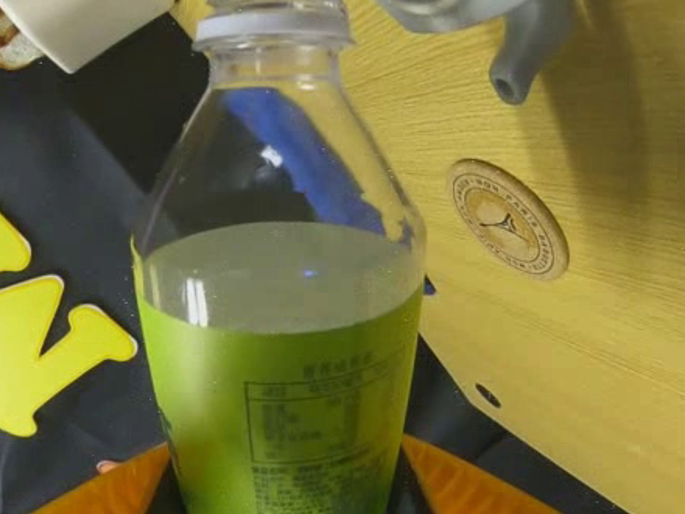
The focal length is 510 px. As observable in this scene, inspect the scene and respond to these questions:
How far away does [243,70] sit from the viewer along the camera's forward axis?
0.087 m

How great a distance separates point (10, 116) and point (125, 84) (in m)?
0.146

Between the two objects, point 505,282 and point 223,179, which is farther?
point 505,282

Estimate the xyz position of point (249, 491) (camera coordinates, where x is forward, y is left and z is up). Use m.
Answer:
(0.093, 0.018, -0.057)

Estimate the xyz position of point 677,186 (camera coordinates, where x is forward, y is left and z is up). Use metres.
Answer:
(0.188, -0.158, 0.035)

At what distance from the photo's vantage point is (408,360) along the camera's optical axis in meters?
0.101

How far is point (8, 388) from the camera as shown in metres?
0.535

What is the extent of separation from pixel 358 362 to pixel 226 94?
0.062 m

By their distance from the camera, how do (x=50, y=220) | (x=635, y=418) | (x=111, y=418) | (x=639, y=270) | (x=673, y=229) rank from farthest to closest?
1. (x=111, y=418)
2. (x=50, y=220)
3. (x=635, y=418)
4. (x=639, y=270)
5. (x=673, y=229)

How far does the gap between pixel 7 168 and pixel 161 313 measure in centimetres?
53.5

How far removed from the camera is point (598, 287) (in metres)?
0.311

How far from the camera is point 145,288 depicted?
88 mm

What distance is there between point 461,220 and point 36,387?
57.9 cm

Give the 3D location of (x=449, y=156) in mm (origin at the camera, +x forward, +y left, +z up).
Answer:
(345, -79, 81)

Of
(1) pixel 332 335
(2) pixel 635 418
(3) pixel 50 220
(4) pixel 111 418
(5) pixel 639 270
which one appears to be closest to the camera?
(1) pixel 332 335

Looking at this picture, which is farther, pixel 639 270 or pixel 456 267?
pixel 456 267

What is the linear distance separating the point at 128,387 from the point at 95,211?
10.83 inches

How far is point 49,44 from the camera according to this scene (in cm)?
29.2

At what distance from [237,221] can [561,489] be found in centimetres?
93.9

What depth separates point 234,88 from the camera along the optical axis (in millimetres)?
88

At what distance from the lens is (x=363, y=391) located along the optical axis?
0.090 m

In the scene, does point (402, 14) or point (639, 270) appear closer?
point (402, 14)

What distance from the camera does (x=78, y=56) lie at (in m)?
0.339
